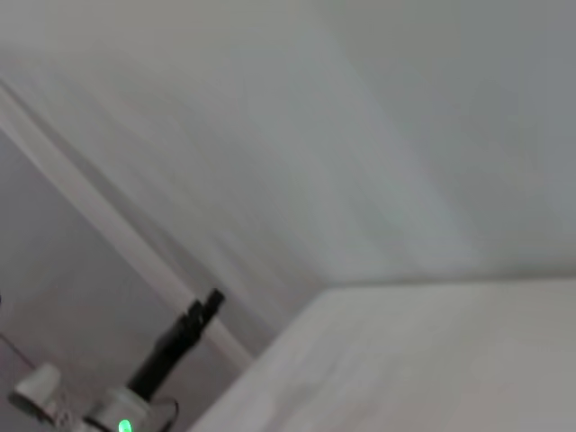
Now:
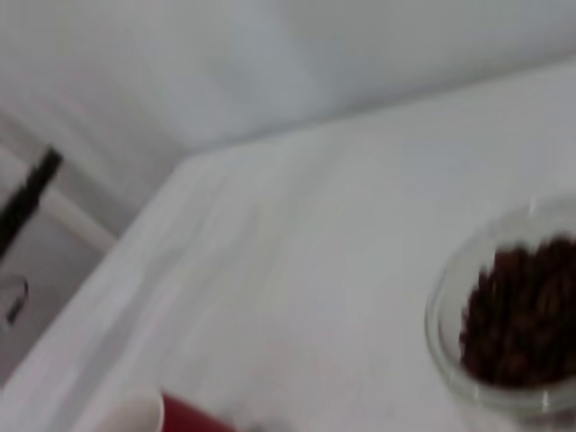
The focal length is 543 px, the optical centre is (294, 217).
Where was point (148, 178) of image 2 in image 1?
[285, 302]
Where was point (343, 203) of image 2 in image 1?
[502, 377]
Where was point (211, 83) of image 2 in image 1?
[362, 229]
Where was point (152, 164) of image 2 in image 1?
[292, 291]
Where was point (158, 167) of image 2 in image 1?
[298, 294]
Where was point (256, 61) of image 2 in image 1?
[409, 217]
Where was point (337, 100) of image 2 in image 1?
[492, 260]
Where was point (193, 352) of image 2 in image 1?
out of view
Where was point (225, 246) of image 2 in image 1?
[369, 397]
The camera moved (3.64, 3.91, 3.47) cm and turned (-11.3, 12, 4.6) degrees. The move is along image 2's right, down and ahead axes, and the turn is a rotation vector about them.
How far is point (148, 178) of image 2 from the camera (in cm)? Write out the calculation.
In image 1: (285, 302)
Lens distortion: small
With the camera's turn undone = (285, 302) rotated by (11.3, -12, -4.6) degrees = (172, 200)
Disparity in x = 172 − 148 = 24 px
Pixels from centre = 172 − 294 = -122 px
Depth = (focal length × move right − pixels from centre × move ahead) ÷ disparity = (543 × 3.64 − (-122) × 3.47) ÷ 24 = (1976.52 − (-423.34)) ÷ 24 = 2399.86 ÷ 24 = 100.0 cm
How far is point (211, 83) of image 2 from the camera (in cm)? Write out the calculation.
In image 1: (362, 229)
Lens distortion: small
With the camera's turn undone = (362, 229) rotated by (11.3, -12, -4.6) degrees = (244, 120)
Disparity in y = 120 − 83 = 37 px
Pixels from centre = 120 − 217 = -97 px
Depth = (focal length × move down − pixels from centre × move ahead) ÷ disparity = (543 × 3.91 − (-97) × 3.47) ÷ 37 = (2123.13 − (-336.59)) ÷ 37 = 2459.72 ÷ 37 = 66.5 cm
